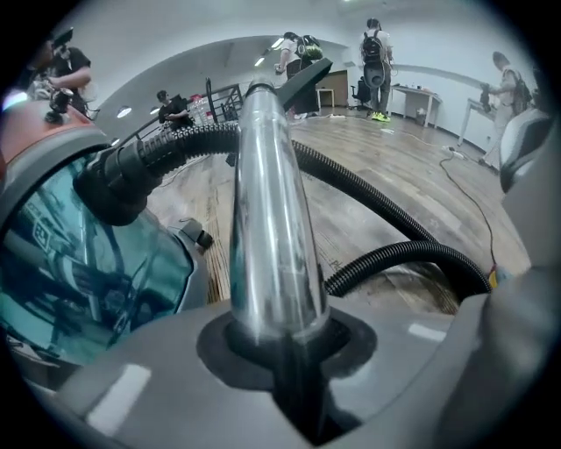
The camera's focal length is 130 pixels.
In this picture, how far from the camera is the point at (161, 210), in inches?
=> 22.1 inches
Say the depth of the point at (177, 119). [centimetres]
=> 154.4 centimetres
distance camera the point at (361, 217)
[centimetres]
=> 31.6 centimetres
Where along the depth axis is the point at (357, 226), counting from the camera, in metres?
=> 0.301 metres
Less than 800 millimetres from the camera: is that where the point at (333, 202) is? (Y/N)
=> Y
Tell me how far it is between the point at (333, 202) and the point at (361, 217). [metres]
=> 0.094 metres
